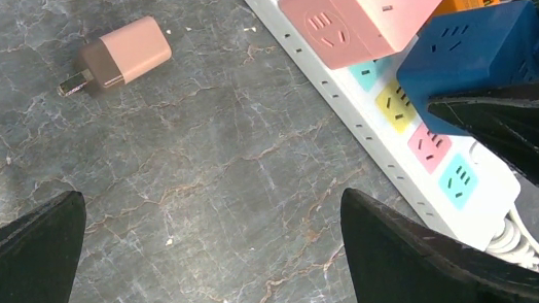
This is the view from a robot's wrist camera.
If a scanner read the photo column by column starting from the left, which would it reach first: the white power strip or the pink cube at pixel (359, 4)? the pink cube
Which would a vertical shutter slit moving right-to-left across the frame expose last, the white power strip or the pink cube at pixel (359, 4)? the pink cube
